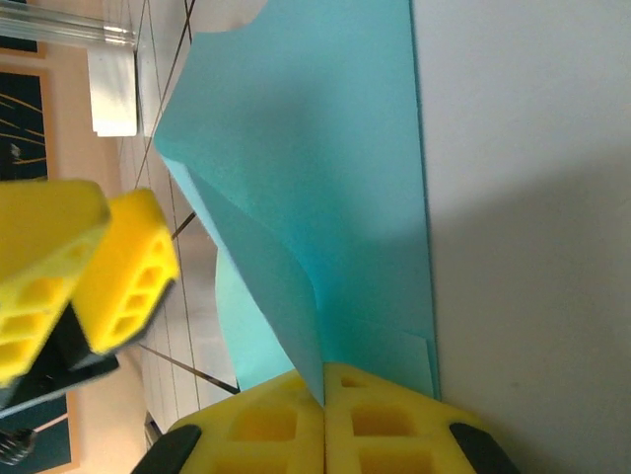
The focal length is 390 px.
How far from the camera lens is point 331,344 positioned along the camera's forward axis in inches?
4.17

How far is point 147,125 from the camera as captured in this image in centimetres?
36.3

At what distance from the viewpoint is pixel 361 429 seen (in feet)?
0.23

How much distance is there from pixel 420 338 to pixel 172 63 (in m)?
0.25

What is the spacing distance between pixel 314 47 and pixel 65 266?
0.292ft

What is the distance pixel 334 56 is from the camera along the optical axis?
0.09 m

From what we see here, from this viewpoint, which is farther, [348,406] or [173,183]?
[173,183]

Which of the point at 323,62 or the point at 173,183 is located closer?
the point at 323,62

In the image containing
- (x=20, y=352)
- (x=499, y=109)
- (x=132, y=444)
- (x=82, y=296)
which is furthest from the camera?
(x=132, y=444)

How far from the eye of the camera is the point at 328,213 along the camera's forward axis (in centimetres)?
10.1

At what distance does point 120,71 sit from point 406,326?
40.5 centimetres

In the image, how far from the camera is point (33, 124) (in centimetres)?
66.6

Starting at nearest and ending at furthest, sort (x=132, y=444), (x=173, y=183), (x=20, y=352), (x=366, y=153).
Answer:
(x=366, y=153)
(x=20, y=352)
(x=173, y=183)
(x=132, y=444)

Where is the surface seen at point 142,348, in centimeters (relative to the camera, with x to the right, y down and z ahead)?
(-25.9, 16.0, 58.1)

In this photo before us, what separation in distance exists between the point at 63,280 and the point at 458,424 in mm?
108

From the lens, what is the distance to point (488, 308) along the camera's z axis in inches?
2.60

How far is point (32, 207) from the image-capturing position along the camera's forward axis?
102 mm

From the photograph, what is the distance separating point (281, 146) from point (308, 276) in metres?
0.04

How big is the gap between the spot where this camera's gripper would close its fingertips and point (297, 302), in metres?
0.02

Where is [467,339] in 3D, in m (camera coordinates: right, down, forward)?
(0.028, 0.018, 0.071)

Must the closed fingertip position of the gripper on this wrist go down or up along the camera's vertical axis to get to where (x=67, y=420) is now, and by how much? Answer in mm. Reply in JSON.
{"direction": "down", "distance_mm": 250}

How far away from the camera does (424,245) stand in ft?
0.25

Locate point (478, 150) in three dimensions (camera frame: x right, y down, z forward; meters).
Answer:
(0.028, -0.015, 0.065)

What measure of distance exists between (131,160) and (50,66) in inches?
15.02

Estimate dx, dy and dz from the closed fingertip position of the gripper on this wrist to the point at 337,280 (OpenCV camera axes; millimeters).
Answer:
(4, -24, 8)

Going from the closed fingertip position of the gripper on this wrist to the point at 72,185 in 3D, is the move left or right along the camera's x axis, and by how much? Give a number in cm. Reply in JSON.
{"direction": "left", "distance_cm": 7.0}
